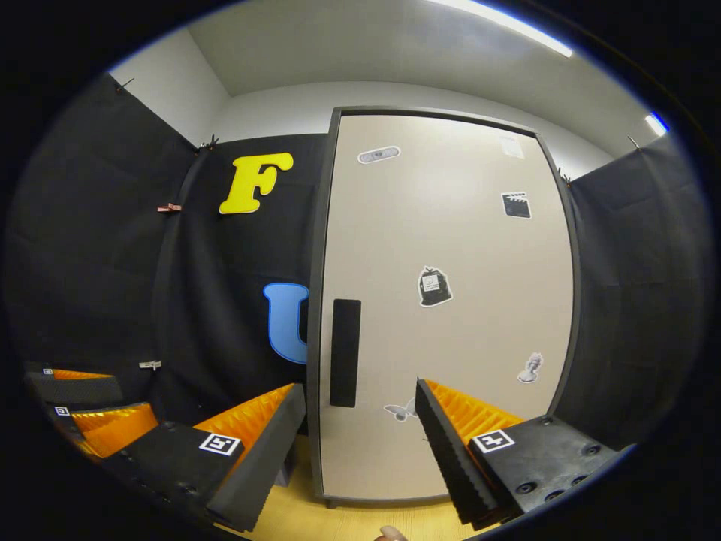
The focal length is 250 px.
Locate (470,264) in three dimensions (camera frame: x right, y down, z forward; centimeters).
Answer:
(13.7, -1.0, 27.7)

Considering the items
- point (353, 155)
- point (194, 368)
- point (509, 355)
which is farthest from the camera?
point (194, 368)

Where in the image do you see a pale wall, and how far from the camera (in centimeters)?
[294,109], 98.0 centimeters

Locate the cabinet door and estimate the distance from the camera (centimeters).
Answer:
(452, 300), 27.4 centimeters

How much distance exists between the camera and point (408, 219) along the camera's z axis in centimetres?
29.6

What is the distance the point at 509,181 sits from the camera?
0.935ft

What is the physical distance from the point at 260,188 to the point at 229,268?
38.0 cm

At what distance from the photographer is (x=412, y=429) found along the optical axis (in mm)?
253

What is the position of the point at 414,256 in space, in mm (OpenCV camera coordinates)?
(67, -19, 287)

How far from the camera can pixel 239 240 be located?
81.5cm

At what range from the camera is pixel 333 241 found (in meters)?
0.303

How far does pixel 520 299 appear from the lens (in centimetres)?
26.1

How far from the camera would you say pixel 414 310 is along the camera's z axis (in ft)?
0.910

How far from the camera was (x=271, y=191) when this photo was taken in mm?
851

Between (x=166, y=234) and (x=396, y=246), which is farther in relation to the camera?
(x=166, y=234)

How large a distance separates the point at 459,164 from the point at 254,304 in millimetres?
773

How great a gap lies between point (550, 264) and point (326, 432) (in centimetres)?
41.7

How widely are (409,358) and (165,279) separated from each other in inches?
39.19

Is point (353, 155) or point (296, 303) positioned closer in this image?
point (353, 155)
